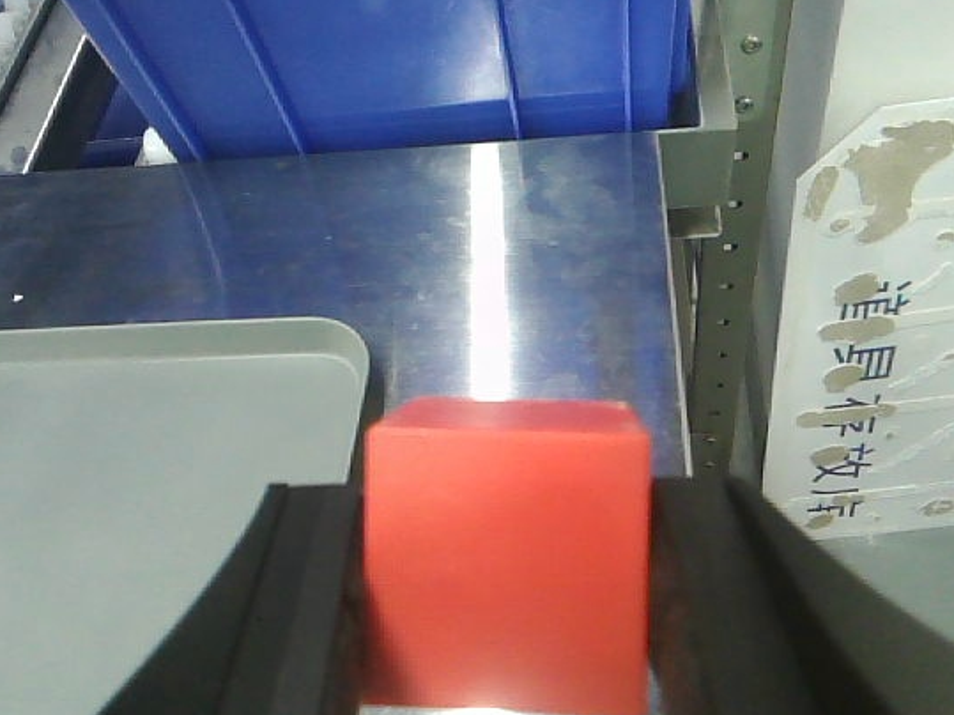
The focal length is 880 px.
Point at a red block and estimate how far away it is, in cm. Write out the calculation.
Location: (508, 547)
Edge pixels: (364, 556), (646, 559)
Apparent span = √((646 - 364)² + (559 - 556)²) = 282 px
Actual span ≈ 3.3 cm
Depth = focal length × actual span / apparent span = 880 × 3.3 / 282 = 10.3 cm
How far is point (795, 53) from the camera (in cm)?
75.7
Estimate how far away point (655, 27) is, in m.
0.46
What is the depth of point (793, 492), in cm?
110.2
